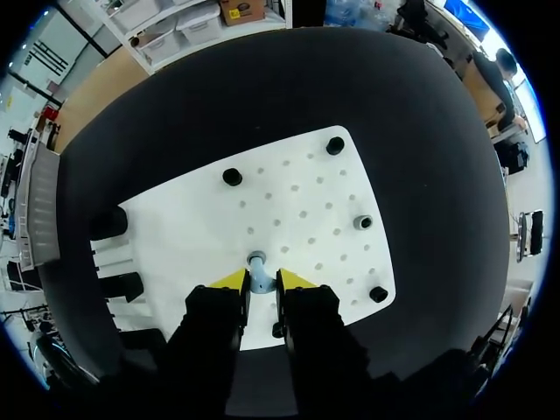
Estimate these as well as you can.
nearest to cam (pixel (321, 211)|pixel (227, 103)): pixel (321, 211)
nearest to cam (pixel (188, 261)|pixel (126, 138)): pixel (188, 261)
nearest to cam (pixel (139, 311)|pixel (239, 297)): pixel (239, 297)
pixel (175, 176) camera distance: 14.7 cm
